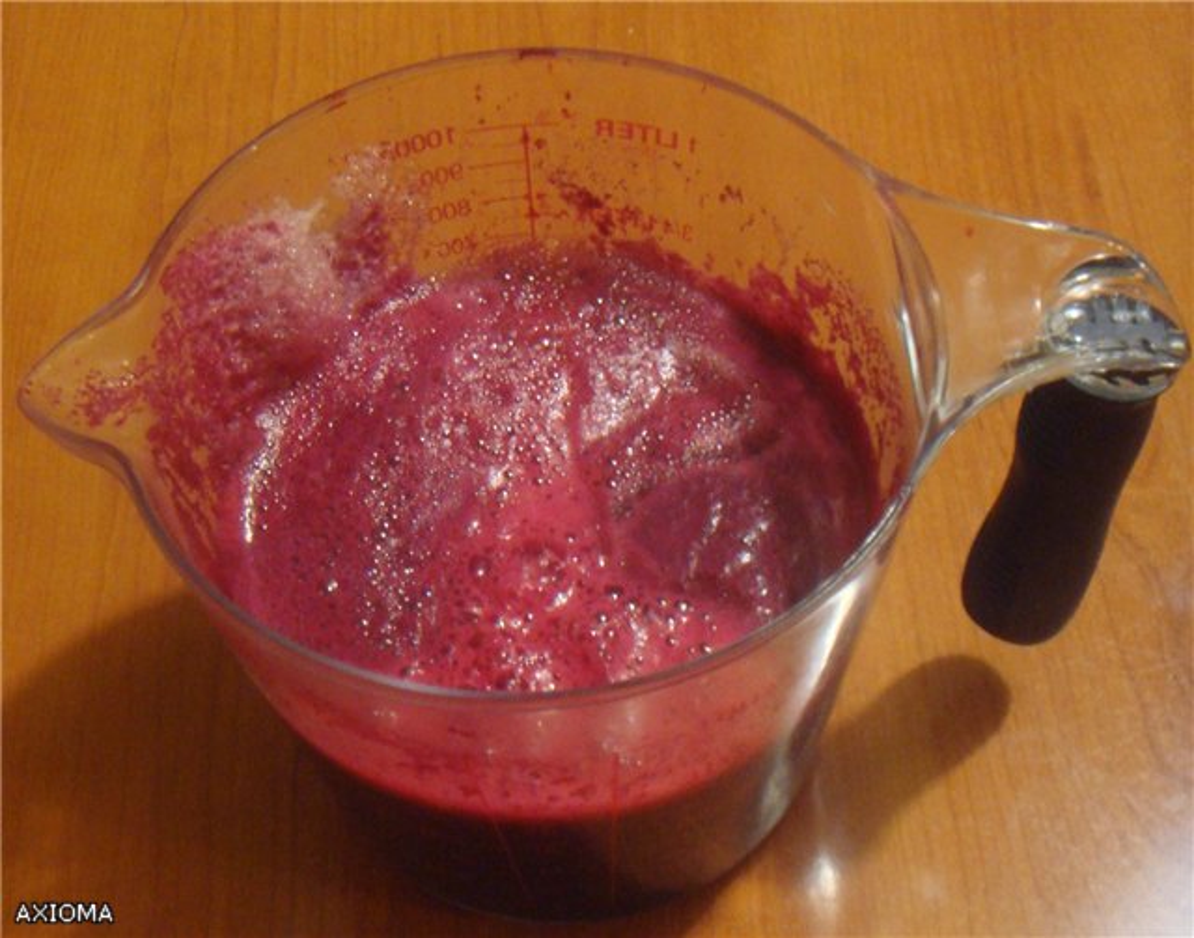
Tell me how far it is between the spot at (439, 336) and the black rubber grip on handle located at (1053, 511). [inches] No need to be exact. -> Roughly 6 inches
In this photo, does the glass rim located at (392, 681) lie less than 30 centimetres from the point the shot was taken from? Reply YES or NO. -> NO
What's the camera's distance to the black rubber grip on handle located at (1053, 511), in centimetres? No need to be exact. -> Roughly 48 centimetres
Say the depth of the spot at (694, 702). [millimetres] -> Roughly 423 millimetres
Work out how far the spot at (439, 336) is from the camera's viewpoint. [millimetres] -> Roughly 535 millimetres
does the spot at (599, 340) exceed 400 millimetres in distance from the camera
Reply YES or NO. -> YES
